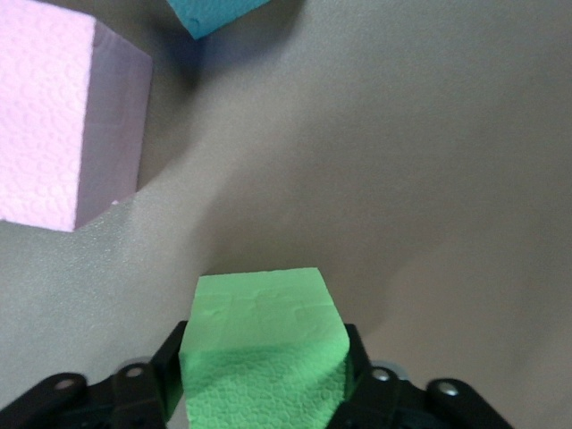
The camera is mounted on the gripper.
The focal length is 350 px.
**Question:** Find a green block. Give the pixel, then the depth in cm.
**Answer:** (x=264, y=349), 11.5 centimeters

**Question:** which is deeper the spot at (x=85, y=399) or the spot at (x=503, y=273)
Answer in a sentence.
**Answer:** Of the spot at (x=85, y=399) and the spot at (x=503, y=273), the camera is farther from the spot at (x=503, y=273).

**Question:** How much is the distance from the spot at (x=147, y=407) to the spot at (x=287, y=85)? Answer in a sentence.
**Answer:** The distance from the spot at (x=147, y=407) to the spot at (x=287, y=85) is 13.2 centimeters.

